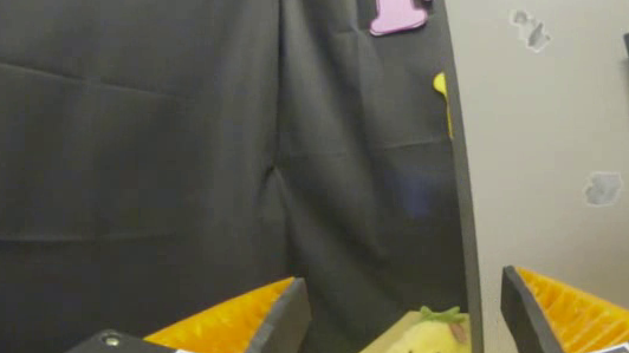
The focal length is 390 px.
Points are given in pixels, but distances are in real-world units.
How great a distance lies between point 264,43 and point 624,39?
108.9 centimetres

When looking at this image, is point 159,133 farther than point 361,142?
No

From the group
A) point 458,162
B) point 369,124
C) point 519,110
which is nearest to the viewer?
point 519,110

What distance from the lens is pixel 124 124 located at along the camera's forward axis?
831mm

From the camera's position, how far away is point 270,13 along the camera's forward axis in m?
1.210

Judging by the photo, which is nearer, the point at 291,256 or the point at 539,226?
the point at 539,226

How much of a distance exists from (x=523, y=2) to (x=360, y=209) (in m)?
0.830

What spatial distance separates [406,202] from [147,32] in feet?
2.860

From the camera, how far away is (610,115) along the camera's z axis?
319 mm

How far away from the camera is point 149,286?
838 mm

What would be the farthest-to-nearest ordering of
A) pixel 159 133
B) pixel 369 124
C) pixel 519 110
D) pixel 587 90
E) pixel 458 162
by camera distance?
pixel 369 124 → pixel 159 133 → pixel 458 162 → pixel 519 110 → pixel 587 90

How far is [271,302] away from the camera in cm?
14.2

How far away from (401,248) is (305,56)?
2.404 ft

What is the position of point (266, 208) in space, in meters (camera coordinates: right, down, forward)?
(-0.143, 0.110, 1.117)

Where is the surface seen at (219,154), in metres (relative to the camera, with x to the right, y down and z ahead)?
(-0.264, -0.060, 1.027)

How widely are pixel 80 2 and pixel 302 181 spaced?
2.795 ft

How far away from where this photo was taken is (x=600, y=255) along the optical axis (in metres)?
0.345

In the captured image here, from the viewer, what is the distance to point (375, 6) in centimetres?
105.4

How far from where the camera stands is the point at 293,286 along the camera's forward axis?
158 millimetres

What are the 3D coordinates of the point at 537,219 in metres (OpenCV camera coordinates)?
(0.254, 0.070, 0.390)

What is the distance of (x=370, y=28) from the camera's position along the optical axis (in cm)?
106.1

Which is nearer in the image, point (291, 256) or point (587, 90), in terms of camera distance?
point (587, 90)

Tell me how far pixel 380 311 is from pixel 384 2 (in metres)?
1.110
